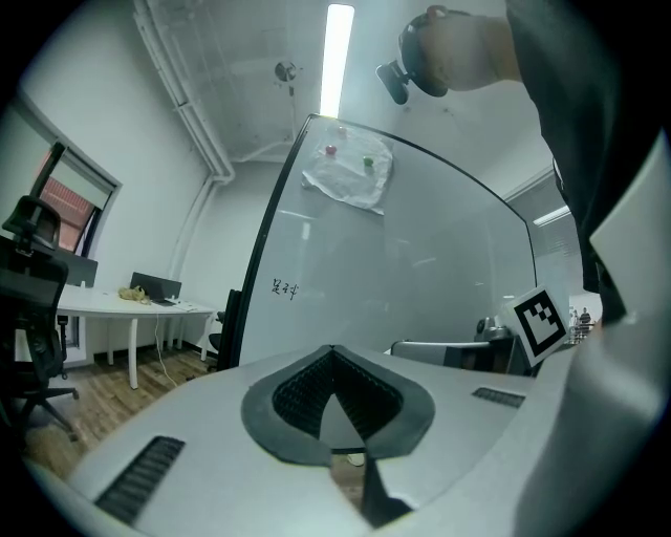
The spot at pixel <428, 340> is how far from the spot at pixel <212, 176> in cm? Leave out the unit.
325.0
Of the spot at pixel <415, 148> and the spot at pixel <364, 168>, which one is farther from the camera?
spot at pixel <415, 148>
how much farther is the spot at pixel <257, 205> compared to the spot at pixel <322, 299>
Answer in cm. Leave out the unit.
192.3
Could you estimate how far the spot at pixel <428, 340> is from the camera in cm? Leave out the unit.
31.3
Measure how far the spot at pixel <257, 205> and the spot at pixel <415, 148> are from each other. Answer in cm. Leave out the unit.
238.3
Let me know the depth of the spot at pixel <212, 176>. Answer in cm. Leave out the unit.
200.2
